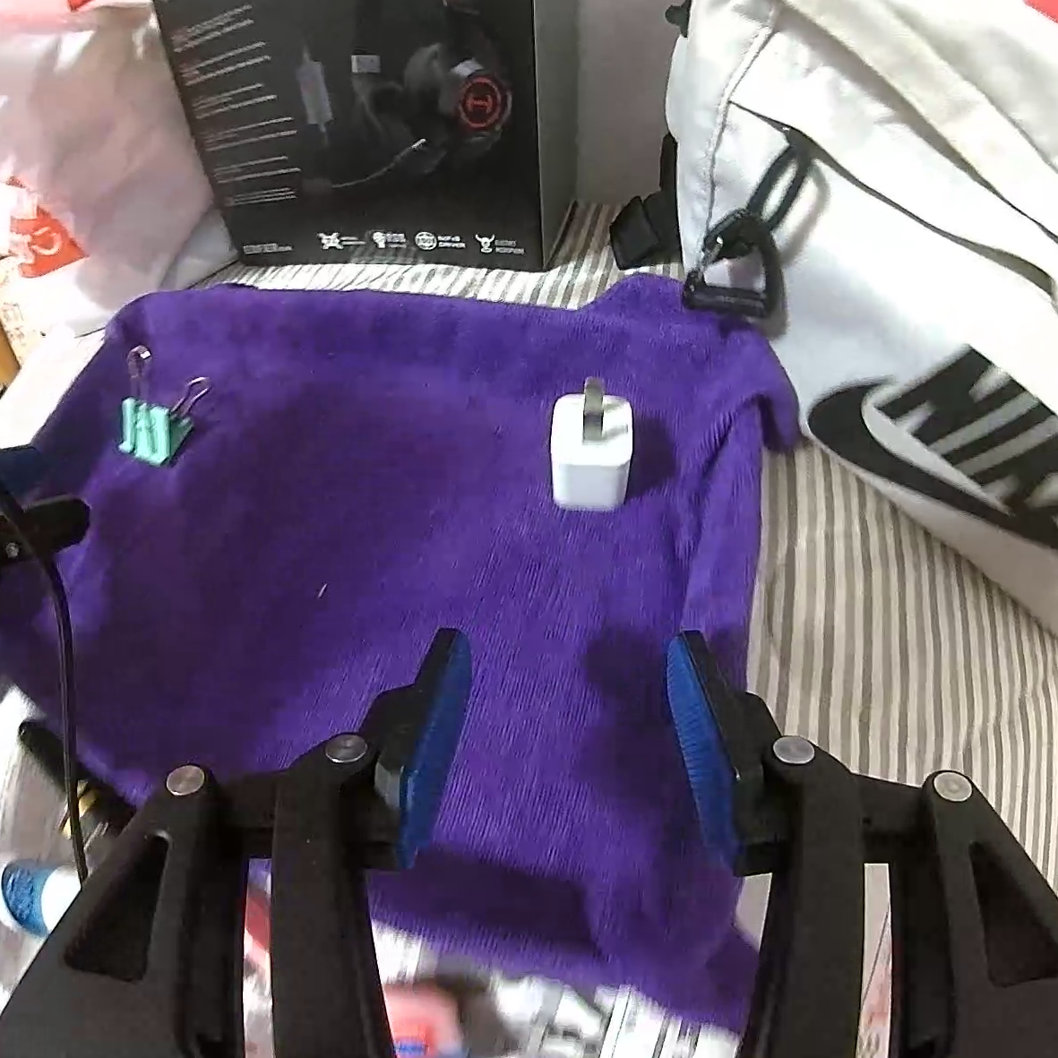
Input: in the image, relative to the white Nike bag at pixel (1018, 280), is the white plug left or right?
Output: left
Input: Fingers open to 2.2 in. Is the white plug narrow enough for them?
Output: yes
Input: Down or up in the picture: which way must the white Nike bag at pixel (1018, 280) go to end up at the white plug?
Output: down
